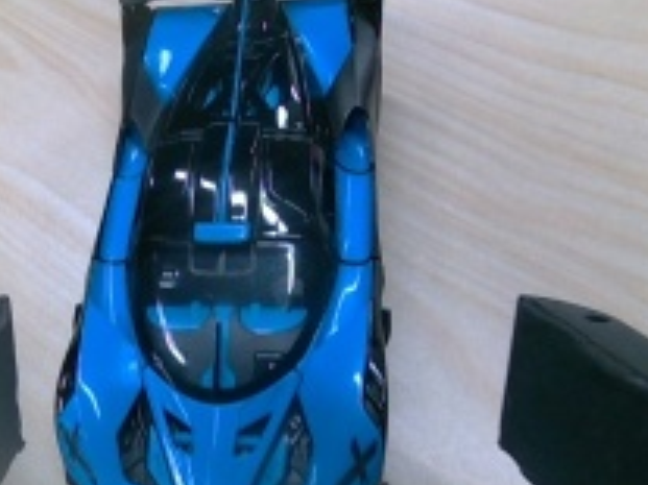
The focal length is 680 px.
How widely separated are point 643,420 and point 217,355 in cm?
7.9

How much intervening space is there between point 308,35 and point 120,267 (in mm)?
74

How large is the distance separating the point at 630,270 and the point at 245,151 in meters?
0.093

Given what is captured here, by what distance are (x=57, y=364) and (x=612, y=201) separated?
0.142 meters

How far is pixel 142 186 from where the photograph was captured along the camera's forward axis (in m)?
0.155

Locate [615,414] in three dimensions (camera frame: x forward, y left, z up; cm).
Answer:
(8.2, -3.2, -2.0)

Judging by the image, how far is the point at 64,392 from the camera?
13.0 cm

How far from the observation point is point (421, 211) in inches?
7.14

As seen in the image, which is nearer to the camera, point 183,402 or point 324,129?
point 183,402

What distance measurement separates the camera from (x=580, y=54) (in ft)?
0.680

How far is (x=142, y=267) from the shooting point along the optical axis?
0.476 feet

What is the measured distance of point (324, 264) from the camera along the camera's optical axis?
14.5 cm

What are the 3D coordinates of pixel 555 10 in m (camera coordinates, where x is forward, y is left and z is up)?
(0.217, -0.065, 0.067)

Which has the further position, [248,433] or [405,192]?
[405,192]

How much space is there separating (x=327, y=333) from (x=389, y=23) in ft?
0.384

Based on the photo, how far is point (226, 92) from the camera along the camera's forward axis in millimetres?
162

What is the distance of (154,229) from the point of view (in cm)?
14.7

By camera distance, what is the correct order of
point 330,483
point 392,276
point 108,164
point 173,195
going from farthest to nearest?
1. point 108,164
2. point 392,276
3. point 173,195
4. point 330,483

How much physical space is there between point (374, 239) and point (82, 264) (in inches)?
3.08

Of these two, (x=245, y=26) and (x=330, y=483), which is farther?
(x=245, y=26)

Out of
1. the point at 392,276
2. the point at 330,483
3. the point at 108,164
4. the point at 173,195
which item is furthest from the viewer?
the point at 108,164

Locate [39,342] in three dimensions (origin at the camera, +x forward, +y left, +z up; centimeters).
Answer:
(16.3, 7.2, -2.5)

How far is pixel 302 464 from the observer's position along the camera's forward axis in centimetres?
12.7
